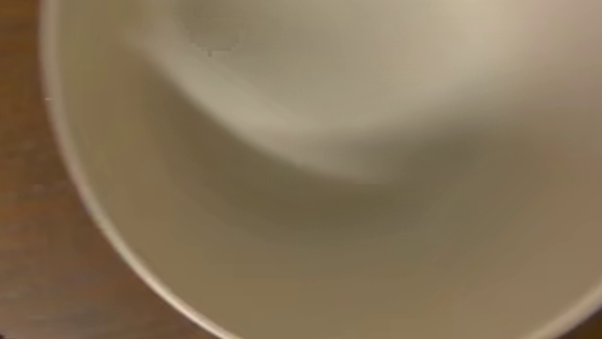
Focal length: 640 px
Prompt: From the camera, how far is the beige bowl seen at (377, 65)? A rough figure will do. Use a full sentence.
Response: The beige bowl seen at (377, 65) lies at roughly 233 mm from the camera.

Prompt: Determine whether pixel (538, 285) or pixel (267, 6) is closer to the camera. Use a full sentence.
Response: From the camera's viewpoint, the closer of pixel (538, 285) and pixel (267, 6) is pixel (538, 285).

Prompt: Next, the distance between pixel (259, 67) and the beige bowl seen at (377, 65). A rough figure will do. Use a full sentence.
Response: A string stretched from pixel (259, 67) to the beige bowl seen at (377, 65) would measure 42 mm.

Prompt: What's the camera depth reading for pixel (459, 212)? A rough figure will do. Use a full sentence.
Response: From where the picture was taken, pixel (459, 212) is about 227 mm away.

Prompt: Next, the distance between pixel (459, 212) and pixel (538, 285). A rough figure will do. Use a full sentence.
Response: The segment joining pixel (459, 212) and pixel (538, 285) has a length of 43 mm.

